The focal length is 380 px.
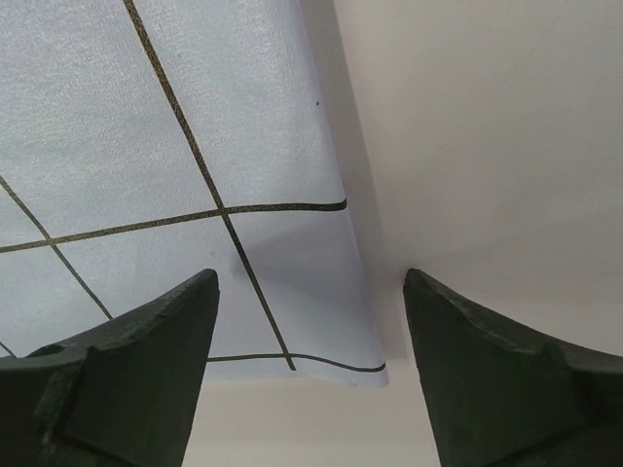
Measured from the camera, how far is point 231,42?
0.10m

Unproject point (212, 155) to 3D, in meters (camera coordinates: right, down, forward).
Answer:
(-0.034, -0.026, 0.127)

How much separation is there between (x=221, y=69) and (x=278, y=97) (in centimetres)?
1.8

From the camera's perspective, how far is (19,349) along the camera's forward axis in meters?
0.21

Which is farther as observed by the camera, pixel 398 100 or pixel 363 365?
pixel 363 365

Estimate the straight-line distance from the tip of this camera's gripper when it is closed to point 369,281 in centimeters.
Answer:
2.4

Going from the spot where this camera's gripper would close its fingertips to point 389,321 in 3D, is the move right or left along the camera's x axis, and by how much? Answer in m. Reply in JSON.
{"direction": "right", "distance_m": 0.034}

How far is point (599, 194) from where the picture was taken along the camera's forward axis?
0.12 metres

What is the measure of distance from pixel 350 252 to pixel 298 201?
2.8 cm

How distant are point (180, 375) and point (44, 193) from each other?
3.70 inches

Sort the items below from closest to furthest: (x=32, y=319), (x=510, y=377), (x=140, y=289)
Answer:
(x=510, y=377) → (x=140, y=289) → (x=32, y=319)

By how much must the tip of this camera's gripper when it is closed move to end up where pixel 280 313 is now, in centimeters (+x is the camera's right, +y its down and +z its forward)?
(-1.3, 1.9, 1.9)

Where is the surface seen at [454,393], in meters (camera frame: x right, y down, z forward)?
(0.036, 0.042, 0.098)

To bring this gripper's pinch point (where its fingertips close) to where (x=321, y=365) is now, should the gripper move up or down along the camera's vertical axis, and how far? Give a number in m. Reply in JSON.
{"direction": "down", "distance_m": 0.048}

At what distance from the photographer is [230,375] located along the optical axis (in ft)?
0.66

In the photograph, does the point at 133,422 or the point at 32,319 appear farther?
the point at 32,319

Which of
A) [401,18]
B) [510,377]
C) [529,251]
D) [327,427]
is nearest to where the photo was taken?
[510,377]

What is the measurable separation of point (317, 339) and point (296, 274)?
0.131 feet

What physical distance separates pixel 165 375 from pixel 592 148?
0.14m

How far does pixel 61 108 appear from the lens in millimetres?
123

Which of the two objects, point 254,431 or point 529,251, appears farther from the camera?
point 254,431

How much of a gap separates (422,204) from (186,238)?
0.09m

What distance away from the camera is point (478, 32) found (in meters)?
0.10

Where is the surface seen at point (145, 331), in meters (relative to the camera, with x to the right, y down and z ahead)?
(-0.039, 0.022, 0.087)

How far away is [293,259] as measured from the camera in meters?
0.15

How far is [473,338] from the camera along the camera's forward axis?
0.283ft

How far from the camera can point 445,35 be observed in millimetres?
99
